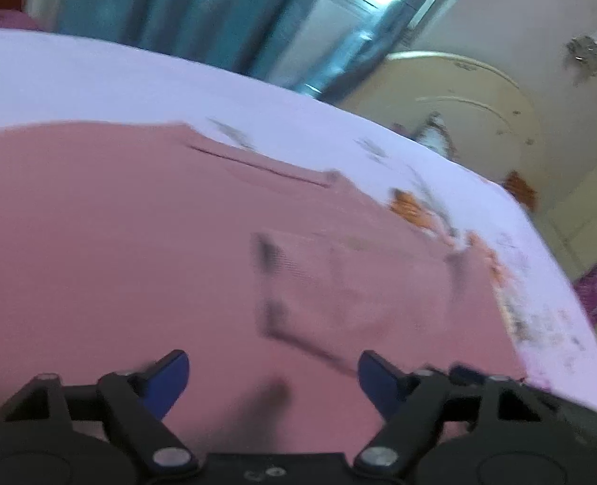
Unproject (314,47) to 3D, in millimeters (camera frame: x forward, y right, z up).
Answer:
(1251, 72, 787)

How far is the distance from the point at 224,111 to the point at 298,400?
13.05 inches

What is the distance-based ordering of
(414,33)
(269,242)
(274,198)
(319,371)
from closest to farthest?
(319,371) → (269,242) → (274,198) → (414,33)

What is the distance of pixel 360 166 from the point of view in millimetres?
476

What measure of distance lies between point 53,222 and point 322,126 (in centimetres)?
40.1

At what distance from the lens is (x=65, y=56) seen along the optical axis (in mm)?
319

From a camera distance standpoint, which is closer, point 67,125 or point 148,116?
point 67,125

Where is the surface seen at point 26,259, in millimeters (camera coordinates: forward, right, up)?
(156, -155, -6)

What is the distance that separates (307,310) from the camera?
24.9 cm

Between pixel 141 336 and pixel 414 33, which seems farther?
pixel 414 33

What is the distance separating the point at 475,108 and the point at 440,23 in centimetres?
49.0

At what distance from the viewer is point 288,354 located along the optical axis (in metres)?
0.215

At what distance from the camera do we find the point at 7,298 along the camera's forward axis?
5.38 inches

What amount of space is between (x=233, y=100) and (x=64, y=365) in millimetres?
378

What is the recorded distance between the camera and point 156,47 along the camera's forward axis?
103.7 cm

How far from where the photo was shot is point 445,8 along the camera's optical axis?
1.156 metres

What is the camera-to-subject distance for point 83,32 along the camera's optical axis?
34.46 inches

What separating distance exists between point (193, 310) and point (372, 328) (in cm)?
14.6

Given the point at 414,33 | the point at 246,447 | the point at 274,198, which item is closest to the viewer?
the point at 246,447

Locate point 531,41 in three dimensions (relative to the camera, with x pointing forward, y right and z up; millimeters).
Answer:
(1251, 1177, 1038)

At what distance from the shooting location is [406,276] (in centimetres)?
35.3

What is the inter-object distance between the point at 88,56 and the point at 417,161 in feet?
1.874

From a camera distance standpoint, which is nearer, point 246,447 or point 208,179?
point 246,447
